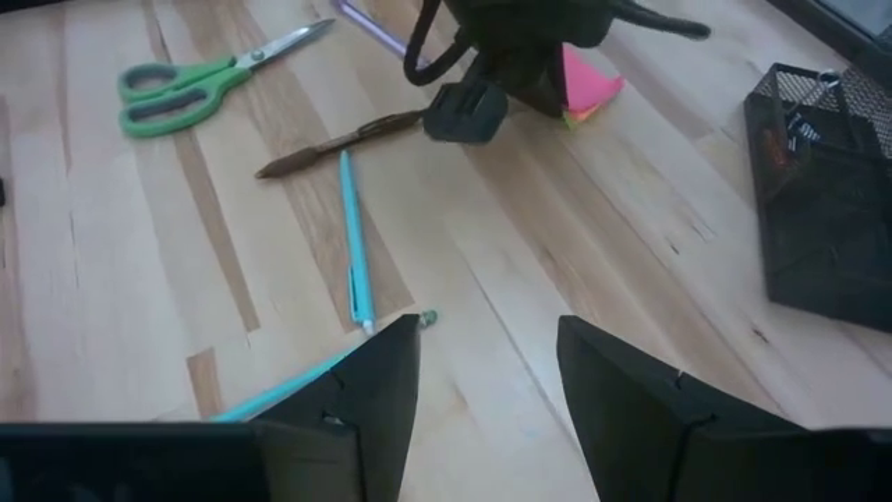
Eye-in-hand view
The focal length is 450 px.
If you guide a person facing the camera toward the organizer at pixel 823,165 by clock directions, with 12 straight ahead, is it closer to 3 o'clock or 9 o'clock?
=> 9 o'clock
In the picture, is moving to the organizer at pixel 823,165 from the centre a move towards or away from the left edge?
=> Away from
